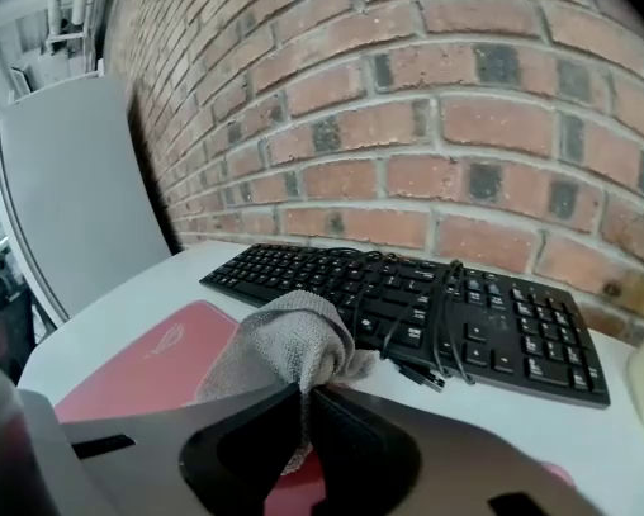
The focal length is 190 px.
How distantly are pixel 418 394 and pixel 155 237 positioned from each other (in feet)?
3.006

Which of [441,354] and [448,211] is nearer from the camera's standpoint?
[441,354]

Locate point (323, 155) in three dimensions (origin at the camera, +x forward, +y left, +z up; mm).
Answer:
(242, -4, 135)

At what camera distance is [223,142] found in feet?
1.086

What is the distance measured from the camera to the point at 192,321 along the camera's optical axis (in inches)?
7.27

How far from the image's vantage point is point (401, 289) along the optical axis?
0.161m

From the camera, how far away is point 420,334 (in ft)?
0.379

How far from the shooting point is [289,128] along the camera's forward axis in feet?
0.817

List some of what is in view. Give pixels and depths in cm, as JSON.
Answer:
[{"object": "cloth", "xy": [283, 339], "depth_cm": 10.6}]

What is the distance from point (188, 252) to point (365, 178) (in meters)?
0.480

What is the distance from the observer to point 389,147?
196 mm

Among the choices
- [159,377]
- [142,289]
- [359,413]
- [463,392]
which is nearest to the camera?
[359,413]

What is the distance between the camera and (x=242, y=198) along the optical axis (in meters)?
0.370

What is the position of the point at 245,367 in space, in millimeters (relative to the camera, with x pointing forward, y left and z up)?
(107, 51, -71)

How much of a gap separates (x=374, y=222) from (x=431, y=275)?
10.3 centimetres

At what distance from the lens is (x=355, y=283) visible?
177mm

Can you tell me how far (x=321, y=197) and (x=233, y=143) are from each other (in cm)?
21.2
